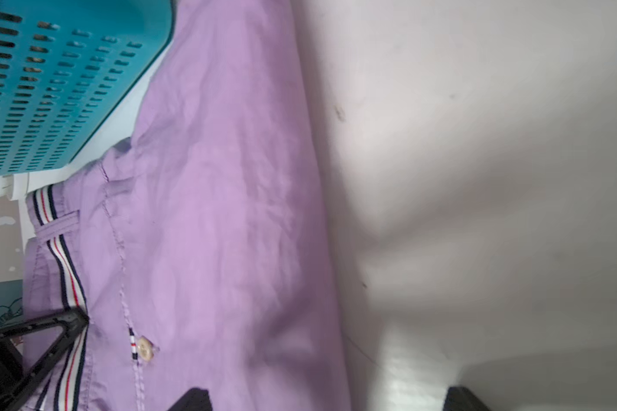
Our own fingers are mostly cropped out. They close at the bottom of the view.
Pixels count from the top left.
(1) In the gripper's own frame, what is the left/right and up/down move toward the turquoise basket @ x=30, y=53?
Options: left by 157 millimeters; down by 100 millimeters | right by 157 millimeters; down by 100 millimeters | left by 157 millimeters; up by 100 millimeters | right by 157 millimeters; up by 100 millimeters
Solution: left by 157 millimeters; up by 100 millimeters
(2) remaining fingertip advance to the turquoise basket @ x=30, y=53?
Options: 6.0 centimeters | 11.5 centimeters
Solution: 11.5 centimeters
